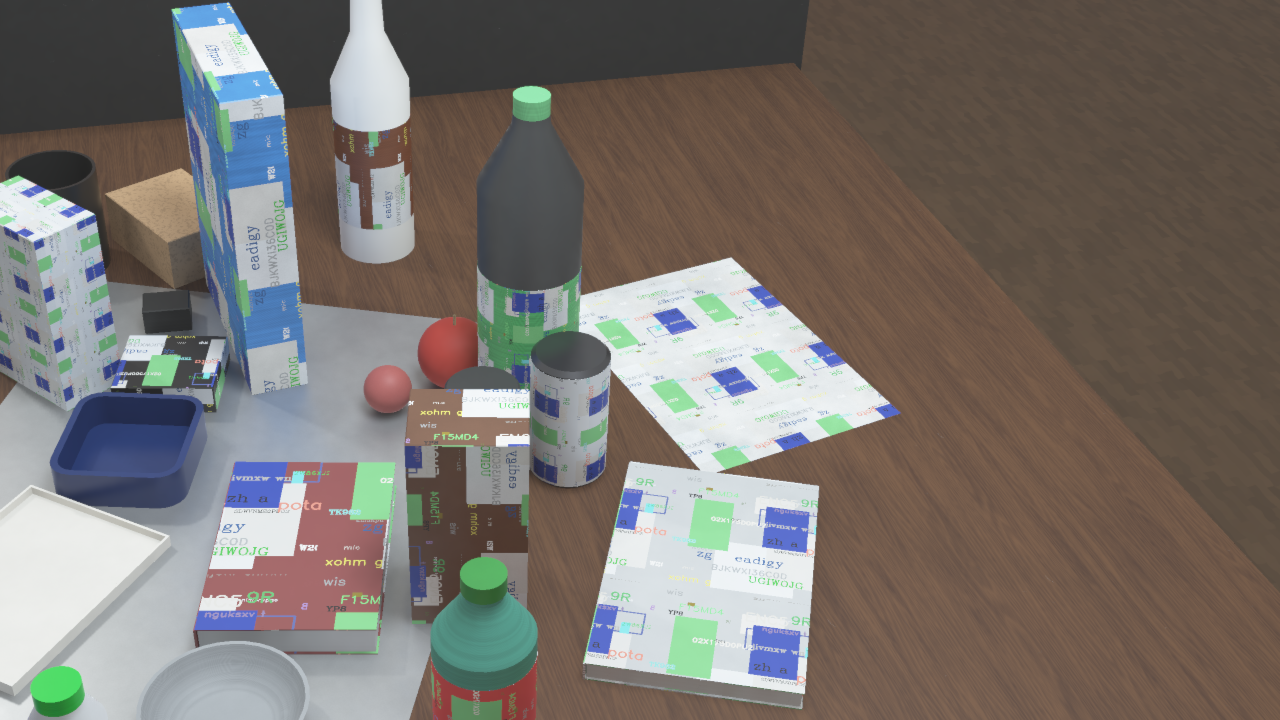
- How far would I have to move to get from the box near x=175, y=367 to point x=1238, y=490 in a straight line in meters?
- 1.64m
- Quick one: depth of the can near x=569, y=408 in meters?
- 1.27m
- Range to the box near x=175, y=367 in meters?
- 1.38m
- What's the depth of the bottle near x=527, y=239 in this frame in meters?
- 1.25m
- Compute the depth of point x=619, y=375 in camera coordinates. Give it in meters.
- 1.46m
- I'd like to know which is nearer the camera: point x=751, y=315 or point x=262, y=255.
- point x=262, y=255
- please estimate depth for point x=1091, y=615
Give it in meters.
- 1.23m
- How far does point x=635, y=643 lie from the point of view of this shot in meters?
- 1.15m
